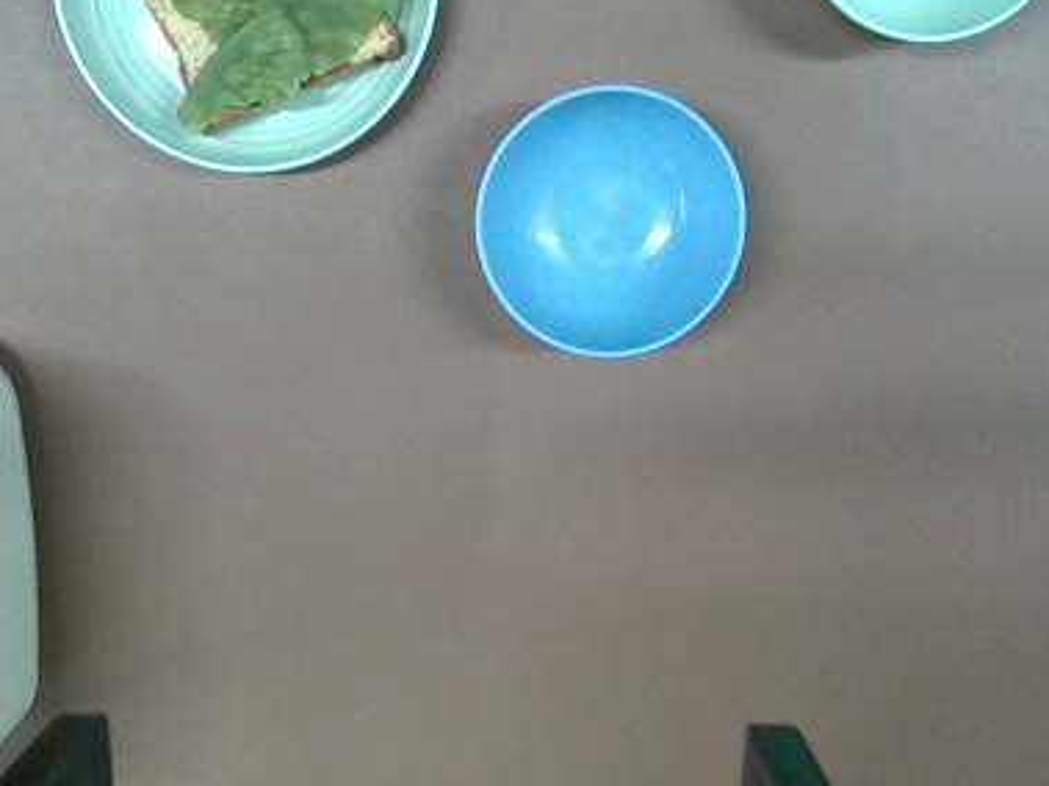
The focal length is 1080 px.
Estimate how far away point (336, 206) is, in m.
0.59
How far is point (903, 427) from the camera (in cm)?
61.3
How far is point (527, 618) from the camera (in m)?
0.64
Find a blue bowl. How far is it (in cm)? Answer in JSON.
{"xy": [613, 197], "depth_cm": 57.6}
